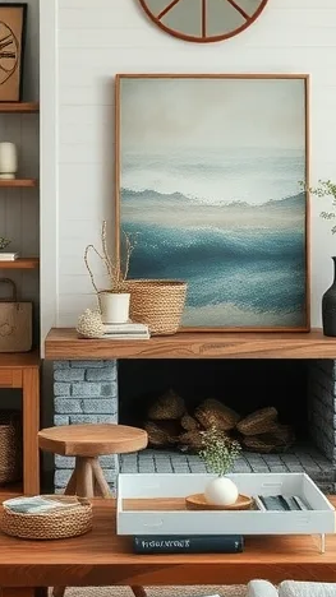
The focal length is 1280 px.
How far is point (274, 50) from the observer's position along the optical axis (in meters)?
5.96

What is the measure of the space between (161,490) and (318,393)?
2298mm

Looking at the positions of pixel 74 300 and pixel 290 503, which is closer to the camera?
pixel 290 503

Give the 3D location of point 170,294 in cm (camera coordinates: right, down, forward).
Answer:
(1, -2, 574)

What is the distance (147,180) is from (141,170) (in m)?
0.06

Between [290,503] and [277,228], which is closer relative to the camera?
[290,503]

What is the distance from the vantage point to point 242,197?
19.6 feet

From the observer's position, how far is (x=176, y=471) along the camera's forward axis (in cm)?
566

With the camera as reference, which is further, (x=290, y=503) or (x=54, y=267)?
(x=54, y=267)

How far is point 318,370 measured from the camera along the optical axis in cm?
619

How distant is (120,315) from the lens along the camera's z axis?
5698 mm

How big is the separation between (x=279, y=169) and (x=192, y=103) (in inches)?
19.9

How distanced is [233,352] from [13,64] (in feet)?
6.02

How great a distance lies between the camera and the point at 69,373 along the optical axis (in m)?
5.77

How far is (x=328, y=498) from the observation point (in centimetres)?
431

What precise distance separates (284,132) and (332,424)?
4.51 feet

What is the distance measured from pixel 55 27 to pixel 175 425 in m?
1.98

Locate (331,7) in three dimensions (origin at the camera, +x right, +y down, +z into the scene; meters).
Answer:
(0.77, -1.37, 5.97)

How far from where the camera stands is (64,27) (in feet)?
19.4

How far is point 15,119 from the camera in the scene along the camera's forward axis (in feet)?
20.9

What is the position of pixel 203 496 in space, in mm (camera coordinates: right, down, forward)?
(107, 591, 3833)
